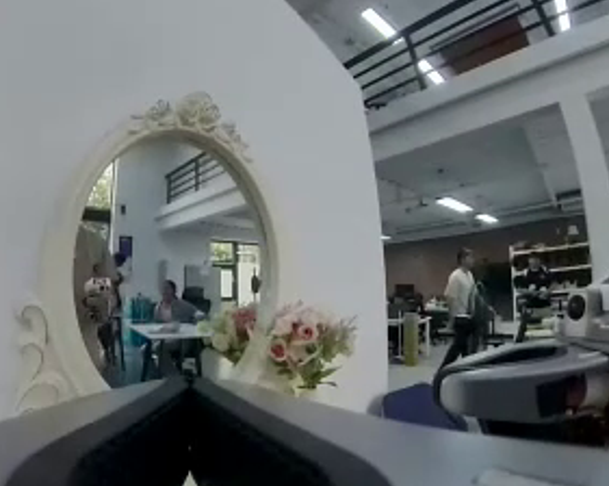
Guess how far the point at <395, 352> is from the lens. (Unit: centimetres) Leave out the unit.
622.8

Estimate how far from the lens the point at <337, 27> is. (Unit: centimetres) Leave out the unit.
504.8

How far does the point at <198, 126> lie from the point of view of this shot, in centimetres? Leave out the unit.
61.6

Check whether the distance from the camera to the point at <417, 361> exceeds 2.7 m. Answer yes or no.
yes

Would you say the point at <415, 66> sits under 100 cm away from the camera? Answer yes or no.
no

